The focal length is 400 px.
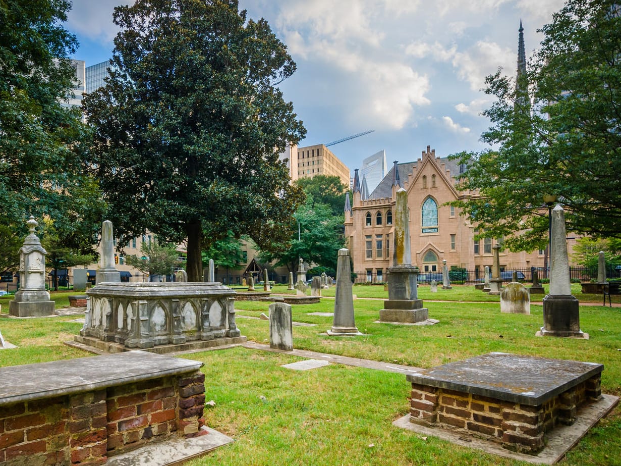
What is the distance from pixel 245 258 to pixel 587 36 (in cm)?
4717

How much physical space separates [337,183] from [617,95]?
208 feet

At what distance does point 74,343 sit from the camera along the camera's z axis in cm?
877

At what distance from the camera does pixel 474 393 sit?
375cm

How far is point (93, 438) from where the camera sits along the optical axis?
3.15 m

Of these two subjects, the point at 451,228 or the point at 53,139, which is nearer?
the point at 53,139

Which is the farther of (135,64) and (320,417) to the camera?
(135,64)

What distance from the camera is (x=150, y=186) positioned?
66.1 feet

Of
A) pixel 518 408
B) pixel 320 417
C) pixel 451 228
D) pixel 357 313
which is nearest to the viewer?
pixel 518 408

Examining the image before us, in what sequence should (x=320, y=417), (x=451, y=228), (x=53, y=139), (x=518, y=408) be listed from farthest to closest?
(x=451, y=228) → (x=53, y=139) → (x=320, y=417) → (x=518, y=408)

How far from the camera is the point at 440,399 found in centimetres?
414

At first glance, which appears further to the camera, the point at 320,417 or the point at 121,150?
the point at 121,150

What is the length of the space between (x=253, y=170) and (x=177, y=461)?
60.6ft

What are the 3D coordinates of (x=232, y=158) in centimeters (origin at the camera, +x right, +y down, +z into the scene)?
(-395, -377, 2014)

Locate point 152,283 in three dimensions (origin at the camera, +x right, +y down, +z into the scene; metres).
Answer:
(-3.33, 1.06, 8.34)

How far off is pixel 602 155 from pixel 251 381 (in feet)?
61.2

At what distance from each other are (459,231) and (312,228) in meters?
18.3

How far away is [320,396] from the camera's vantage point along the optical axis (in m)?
5.10

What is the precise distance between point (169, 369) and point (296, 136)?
819 inches

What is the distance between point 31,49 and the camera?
18652mm

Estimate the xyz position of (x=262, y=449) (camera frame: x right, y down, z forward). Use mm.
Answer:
(-444, 1982, 3635)

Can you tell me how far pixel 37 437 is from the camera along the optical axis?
297 centimetres

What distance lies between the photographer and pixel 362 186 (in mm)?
61832
